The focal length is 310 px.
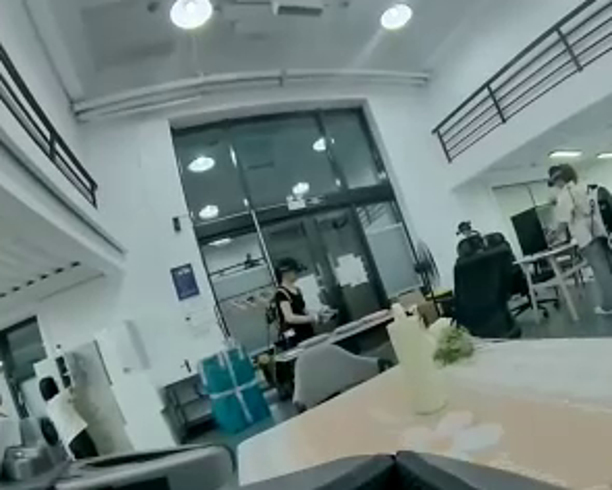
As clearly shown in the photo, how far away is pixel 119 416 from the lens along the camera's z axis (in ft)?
11.067

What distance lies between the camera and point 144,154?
15.699 feet

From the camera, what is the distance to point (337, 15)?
4824 millimetres

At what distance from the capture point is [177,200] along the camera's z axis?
4.737 metres

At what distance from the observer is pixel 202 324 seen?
4.307 meters

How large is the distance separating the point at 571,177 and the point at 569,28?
278.4cm

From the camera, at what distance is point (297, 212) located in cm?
529.3

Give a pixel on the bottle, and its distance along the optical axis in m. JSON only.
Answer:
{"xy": [420, 366], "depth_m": 0.498}

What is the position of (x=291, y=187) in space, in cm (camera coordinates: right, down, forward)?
(-25.5, -95.9, 544.7)

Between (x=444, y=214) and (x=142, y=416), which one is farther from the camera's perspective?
(x=444, y=214)

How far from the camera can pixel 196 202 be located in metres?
4.998

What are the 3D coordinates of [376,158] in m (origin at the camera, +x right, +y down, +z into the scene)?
(1.320, -1.717, 6.060)

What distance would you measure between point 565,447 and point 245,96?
231.32 inches

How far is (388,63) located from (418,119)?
1.246 m

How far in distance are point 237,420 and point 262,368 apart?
2.787 feet

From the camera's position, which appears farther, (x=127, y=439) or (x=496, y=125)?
(x=496, y=125)

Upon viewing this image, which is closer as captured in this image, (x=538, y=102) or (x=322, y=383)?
(x=322, y=383)

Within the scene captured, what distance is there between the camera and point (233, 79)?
494.9 centimetres
